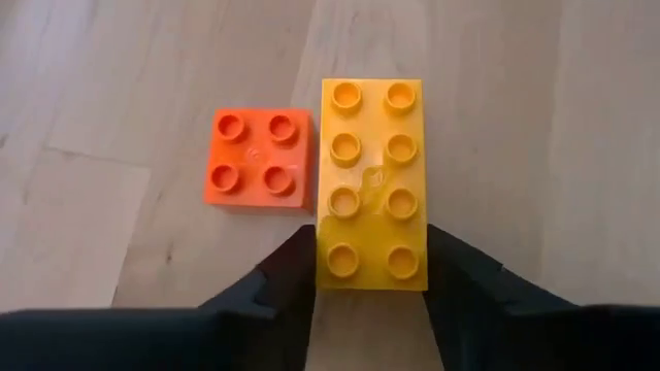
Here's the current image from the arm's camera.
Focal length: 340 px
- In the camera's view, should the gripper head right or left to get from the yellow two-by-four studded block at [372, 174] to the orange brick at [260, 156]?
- left
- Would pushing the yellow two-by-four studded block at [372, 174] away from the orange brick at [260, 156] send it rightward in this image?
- yes
